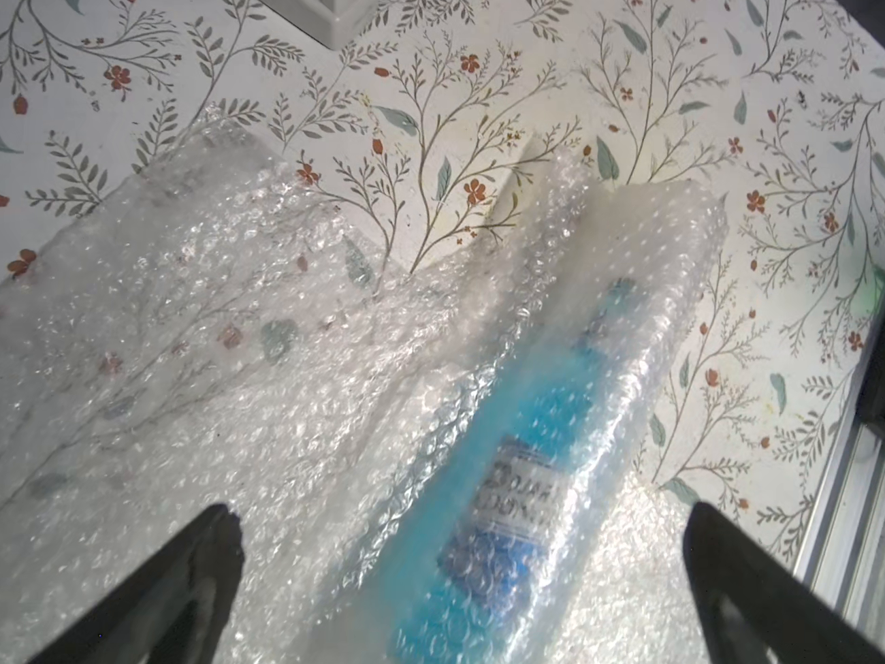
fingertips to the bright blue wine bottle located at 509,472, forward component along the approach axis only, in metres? About 0.092 metres, forward only.
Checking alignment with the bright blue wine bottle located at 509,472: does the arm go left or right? For the bright blue wine bottle located at 509,472, it's right.
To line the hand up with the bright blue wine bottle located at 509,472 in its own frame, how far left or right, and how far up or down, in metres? To center the bright blue wine bottle located at 509,472 on the tool axis, the gripper moves 0.025 metres right and 0.093 metres down.
